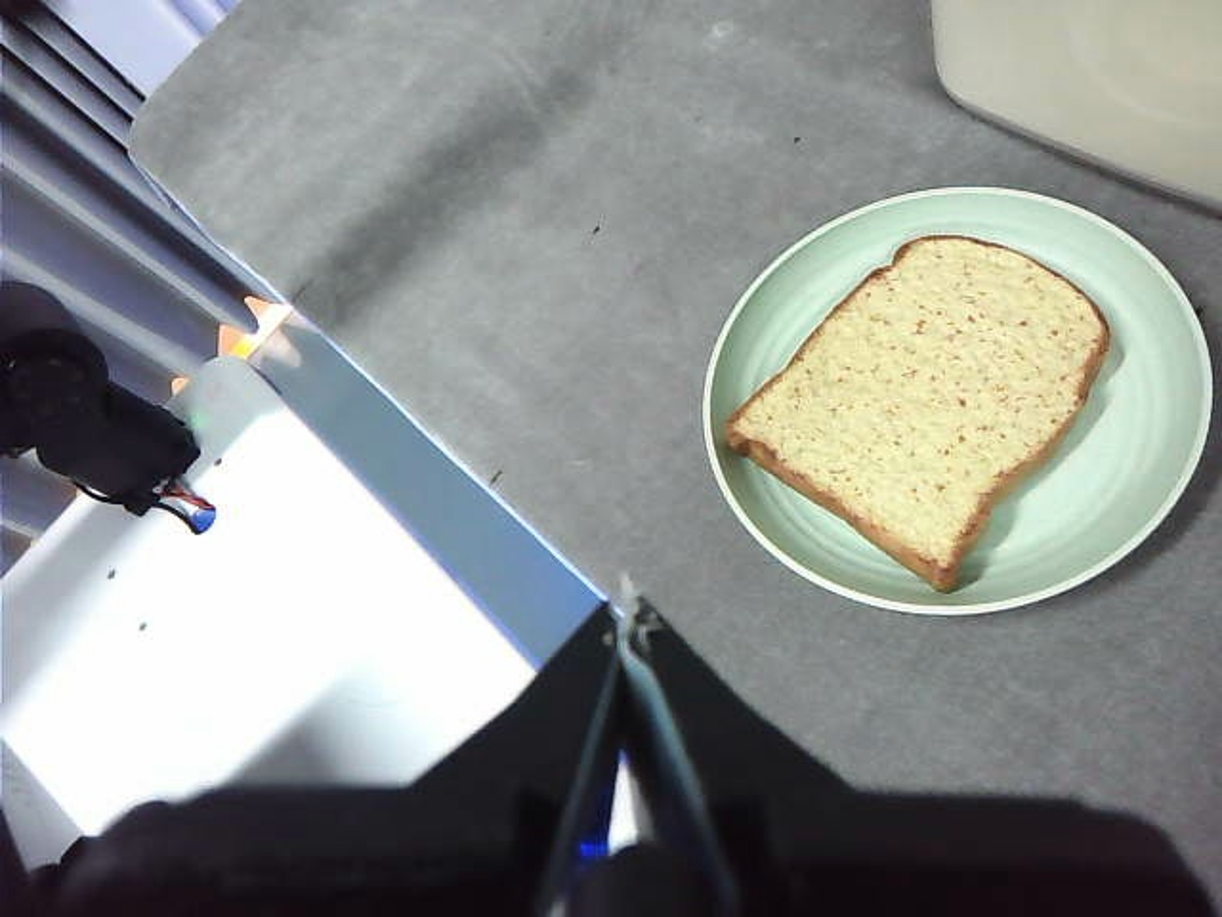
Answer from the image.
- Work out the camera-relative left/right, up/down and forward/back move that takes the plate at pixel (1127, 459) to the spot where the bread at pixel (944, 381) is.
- Left: 0.065 m, up: 0.033 m, forward: 0.019 m.
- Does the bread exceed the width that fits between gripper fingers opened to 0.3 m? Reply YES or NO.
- NO.
